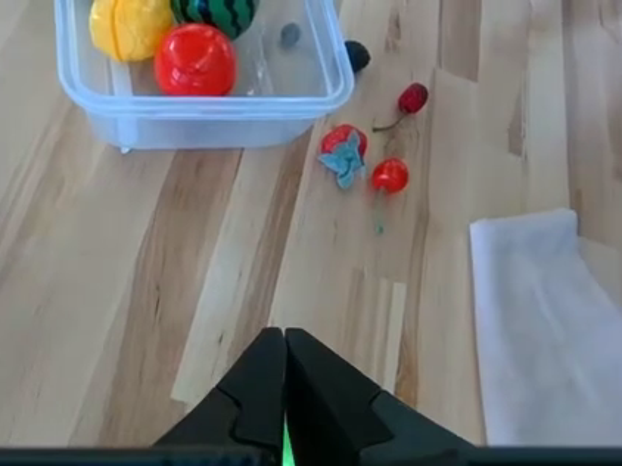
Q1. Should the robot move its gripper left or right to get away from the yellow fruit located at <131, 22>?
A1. right

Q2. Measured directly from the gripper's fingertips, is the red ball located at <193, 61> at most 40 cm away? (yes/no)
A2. Yes.

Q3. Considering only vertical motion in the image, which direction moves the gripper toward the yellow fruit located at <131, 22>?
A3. up

